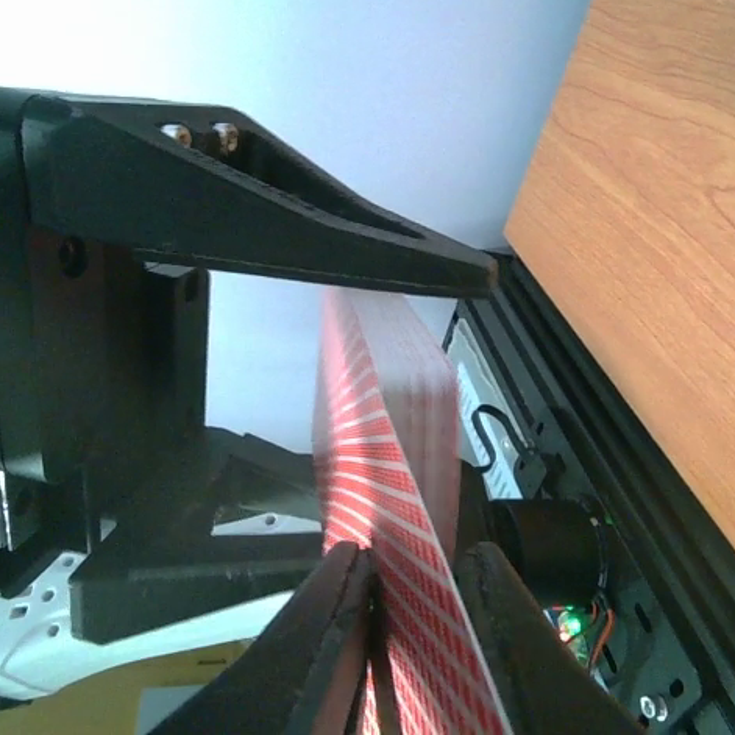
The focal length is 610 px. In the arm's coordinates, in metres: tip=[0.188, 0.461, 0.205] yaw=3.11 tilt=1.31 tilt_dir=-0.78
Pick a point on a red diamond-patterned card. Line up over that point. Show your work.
Red diamond-patterned card: pixel (386, 411)
Going straight down, the gripper lands: right of the image
Error right in the image ≈ 0.021 m (as if seen from straight overhead; perspective puts the point's pixel left of the landing spot)
Error up in the image ≈ 0.022 m
Image right, in the arm's axes = (cos(yaw), sin(yaw)) = (cos(3.11), sin(3.11)) = (-1.000, 0.032)
Image up, in the arm's axes = (-sin(yaw), cos(yaw)) = (-0.032, -1.000)
Move = error right · image right + error up · image up = 0.021 · (-1.000, 0.032) + 0.022 · (-0.032, -1.000) = (-0.022, -0.021) m
New position = tip + move = (0.188, 0.461) + (-0.022, -0.021) = (0.166, 0.440) m
Length of the move = √((-0.022)² + (-0.021)²) = 0.030 m
Already lined up (within 0.02 m)? 0.030 ≥ 0.02, so no
